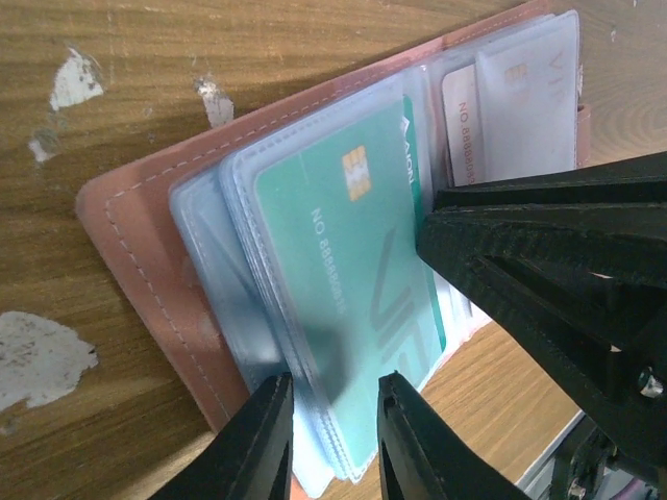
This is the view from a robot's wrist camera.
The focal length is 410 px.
<question>What's the distance from my viewpoint to the surface at (522, 154)? Tell me briefly.</question>
<answer>Around 13.0 cm.</answer>
<question>The surface at (114, 179) — depth? Tell me briefly.</question>
<answer>Close to 6.8 cm.</answer>
<question>Tell me: the surface at (384, 265) or the surface at (536, 478), which is nearer the camera? Tell me briefly.</question>
<answer>The surface at (384, 265), by the look of it.</answer>
<question>How far is the surface at (373, 316) from the surface at (114, 179)? Tell me briefly.</question>
<answer>The distance is about 6.6 cm.</answer>
<question>For this image, determine the depth of the surface at (373, 316). Tell me briefly.</question>
<answer>That's 10.5 cm.</answer>
<question>What's the z-distance of the surface at (69, 477) from the camera? Tell me briefly.</question>
<answer>About 7.7 cm from the camera.</answer>
<question>depth of the surface at (56, 81)
Tell me briefly.</question>
<answer>Roughly 6.2 cm from the viewpoint.</answer>
